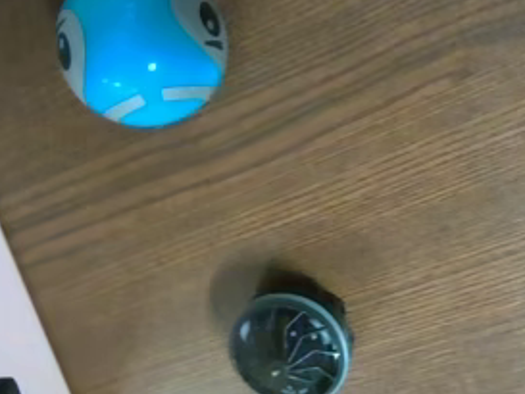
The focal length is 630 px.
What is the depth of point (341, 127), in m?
0.257
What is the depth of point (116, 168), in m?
0.283
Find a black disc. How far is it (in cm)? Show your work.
Position in the image: (291, 341)
Opposite edges: (233, 330), (348, 368)
Apparent size = √((348 − 233)² + (368 − 330)²) = 121 px
True size ≈ 5.1 cm
Depth = focal length × true size / apparent size = 630 × 5.1 / 121 = 26.6 cm
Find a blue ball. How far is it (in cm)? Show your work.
Position in the image: (143, 24)
Opposite edges: (58, 43), (227, 43)
Apparent size = 227 − 58 = 169 px
True size ≈ 5.8 cm
Depth = focal length × true size / apparent size = 630 × 5.8 / 169 = 21.6 cm
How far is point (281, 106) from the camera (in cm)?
26.0
